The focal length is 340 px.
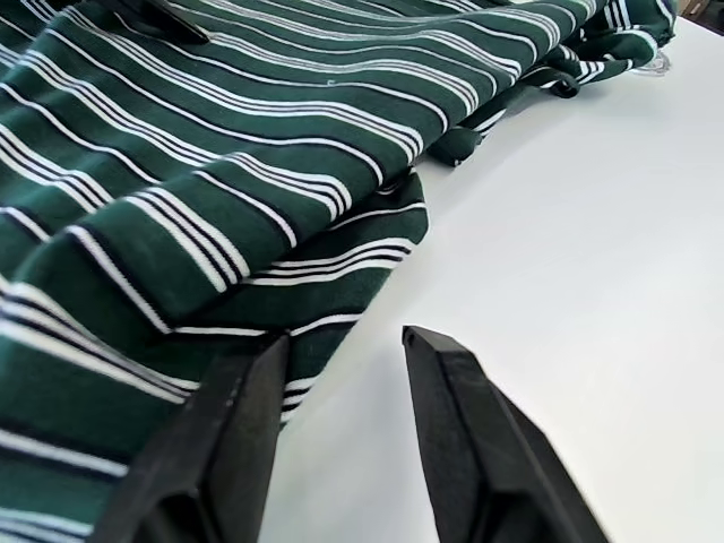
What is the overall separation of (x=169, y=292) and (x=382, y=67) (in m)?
0.123

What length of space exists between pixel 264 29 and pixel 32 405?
0.191 meters

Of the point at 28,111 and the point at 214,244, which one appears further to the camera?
the point at 28,111

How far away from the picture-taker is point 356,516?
0.307ft

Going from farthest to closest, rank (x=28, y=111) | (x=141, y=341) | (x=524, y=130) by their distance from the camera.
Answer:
(x=524, y=130)
(x=28, y=111)
(x=141, y=341)

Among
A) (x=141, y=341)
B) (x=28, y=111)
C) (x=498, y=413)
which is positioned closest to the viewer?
(x=498, y=413)

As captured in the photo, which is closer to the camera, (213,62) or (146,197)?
(146,197)

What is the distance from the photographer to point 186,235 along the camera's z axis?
3.38 inches

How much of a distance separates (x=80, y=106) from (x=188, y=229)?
94mm

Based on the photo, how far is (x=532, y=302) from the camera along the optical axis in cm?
13.5

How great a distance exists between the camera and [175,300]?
8.5cm

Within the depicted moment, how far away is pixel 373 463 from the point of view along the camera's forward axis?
0.326ft

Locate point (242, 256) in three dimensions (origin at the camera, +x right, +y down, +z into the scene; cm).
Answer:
(-3.0, -1.1, 9.0)

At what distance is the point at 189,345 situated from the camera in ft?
0.300

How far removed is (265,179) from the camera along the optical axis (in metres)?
0.103

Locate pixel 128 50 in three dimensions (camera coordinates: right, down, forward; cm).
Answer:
(-10.2, -10.9, 15.0)

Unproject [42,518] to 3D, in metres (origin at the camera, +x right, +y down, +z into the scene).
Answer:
(-0.073, 0.051, 0.076)

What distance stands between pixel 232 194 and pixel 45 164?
0.072m

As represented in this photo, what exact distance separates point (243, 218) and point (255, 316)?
1.06 inches

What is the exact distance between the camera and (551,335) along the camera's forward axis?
5.08 inches

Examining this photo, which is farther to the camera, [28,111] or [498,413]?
[28,111]

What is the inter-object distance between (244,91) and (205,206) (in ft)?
0.272

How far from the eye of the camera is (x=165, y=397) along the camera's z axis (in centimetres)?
8.7
